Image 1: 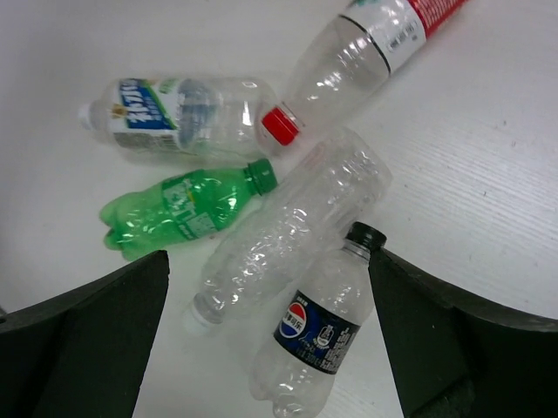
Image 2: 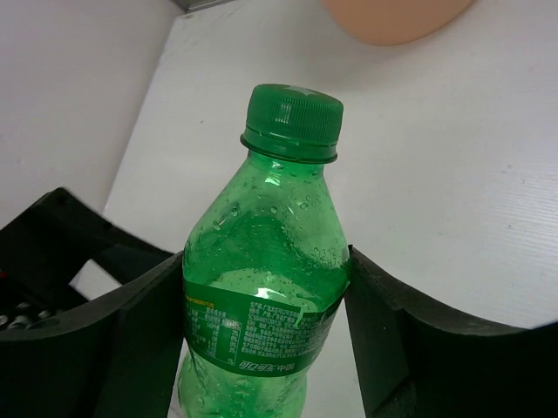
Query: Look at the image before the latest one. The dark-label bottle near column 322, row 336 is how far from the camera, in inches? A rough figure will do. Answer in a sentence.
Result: Measured from the camera, the dark-label bottle near column 322, row 336 is 9 inches away.
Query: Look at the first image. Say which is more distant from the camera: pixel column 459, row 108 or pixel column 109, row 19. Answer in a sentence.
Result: Depth comparison of pixel column 459, row 108 and pixel column 109, row 19: the farther is pixel column 109, row 19.
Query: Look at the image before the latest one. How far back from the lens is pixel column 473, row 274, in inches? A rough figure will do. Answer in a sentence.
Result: The camera sees pixel column 473, row 274 at a depth of 10 inches.
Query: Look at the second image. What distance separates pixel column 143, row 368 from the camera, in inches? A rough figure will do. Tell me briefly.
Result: The depth of pixel column 143, row 368 is 4 inches.
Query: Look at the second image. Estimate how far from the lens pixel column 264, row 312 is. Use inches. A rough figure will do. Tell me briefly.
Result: The camera depth at pixel column 264, row 312 is 4 inches.
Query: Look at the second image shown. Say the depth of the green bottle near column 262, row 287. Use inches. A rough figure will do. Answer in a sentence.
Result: Along the camera's viewing axis, the green bottle near column 262, row 287 is 4 inches out.
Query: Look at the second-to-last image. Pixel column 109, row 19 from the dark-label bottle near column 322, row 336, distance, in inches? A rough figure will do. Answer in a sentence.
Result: From pixel column 109, row 19 to the dark-label bottle near column 322, row 336 it is 16 inches.
